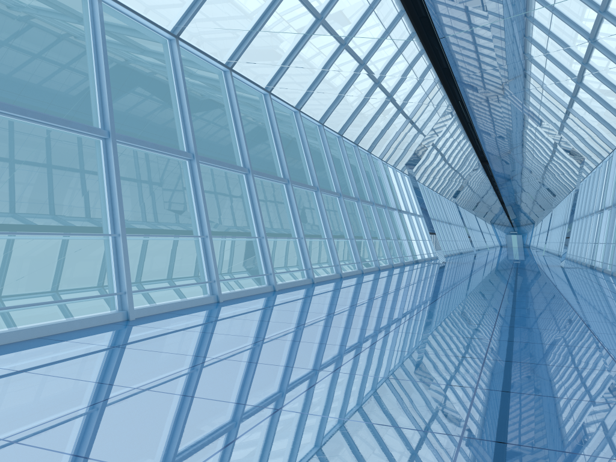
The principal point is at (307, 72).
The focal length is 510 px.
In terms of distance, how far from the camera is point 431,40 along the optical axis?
734cm

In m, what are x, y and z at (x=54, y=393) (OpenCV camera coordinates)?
(-1.56, 1.98, 3.14)

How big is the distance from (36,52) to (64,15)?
4758 mm

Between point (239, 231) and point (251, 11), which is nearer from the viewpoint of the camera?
point (251, 11)

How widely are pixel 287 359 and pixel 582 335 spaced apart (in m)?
3.36

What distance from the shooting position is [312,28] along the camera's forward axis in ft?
24.4

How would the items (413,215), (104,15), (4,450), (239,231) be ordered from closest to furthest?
(4,450)
(413,215)
(239,231)
(104,15)

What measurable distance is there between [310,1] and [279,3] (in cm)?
49

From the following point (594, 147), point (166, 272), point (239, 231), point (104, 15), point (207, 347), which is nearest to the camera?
point (207, 347)

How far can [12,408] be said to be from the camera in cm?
285

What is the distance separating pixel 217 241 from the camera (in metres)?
36.6

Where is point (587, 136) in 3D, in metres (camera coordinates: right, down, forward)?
(8.95, 2.07, 16.31)

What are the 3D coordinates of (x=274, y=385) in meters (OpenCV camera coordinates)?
(-0.22, 2.09, 3.39)

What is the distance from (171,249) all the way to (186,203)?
12.2 feet

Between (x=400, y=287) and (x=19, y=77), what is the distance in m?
53.6

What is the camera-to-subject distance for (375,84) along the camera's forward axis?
999cm

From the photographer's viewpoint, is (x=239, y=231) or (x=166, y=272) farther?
(x=166, y=272)

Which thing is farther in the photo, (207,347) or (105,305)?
(105,305)

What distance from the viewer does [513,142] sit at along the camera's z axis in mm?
15134

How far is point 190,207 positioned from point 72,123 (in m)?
35.5

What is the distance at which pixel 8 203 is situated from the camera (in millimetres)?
49404

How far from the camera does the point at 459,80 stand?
29.0 ft

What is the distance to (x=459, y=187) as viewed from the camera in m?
30.6
